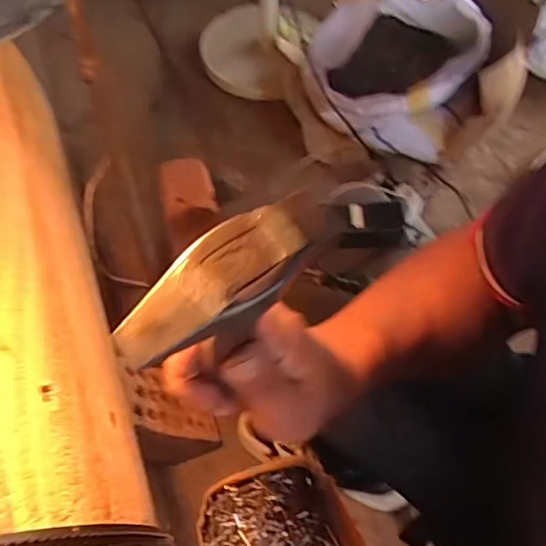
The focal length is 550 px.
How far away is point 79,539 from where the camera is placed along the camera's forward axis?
0.32m

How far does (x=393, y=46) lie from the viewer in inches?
49.22

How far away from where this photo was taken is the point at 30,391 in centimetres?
35.8

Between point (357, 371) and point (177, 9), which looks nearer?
point (357, 371)

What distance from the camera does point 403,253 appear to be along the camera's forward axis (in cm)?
83.3

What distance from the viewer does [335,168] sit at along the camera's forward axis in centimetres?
119.1

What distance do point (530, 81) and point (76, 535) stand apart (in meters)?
1.26

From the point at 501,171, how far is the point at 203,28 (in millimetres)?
818

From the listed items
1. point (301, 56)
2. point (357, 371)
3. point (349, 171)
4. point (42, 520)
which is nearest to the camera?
point (42, 520)

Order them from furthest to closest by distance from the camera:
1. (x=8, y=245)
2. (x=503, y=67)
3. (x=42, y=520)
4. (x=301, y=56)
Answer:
(x=301, y=56) > (x=503, y=67) > (x=8, y=245) > (x=42, y=520)

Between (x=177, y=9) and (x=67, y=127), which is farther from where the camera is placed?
(x=177, y=9)

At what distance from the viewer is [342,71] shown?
1.25 meters

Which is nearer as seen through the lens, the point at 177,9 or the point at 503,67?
the point at 503,67

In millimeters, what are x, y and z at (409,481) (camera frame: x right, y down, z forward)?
(137, 210, 552)

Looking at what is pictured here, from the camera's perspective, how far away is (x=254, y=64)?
1342 millimetres

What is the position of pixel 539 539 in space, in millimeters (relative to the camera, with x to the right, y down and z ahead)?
(208, 209, 431)

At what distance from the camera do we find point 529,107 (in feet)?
3.95

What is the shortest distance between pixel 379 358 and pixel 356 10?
1014mm

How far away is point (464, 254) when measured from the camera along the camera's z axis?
0.41 meters

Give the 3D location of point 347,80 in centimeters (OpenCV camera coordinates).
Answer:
(16.6, -43.2, 127.0)

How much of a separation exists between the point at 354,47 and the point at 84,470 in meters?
1.09

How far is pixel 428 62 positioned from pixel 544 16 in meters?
0.26

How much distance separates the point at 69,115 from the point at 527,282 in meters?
1.09
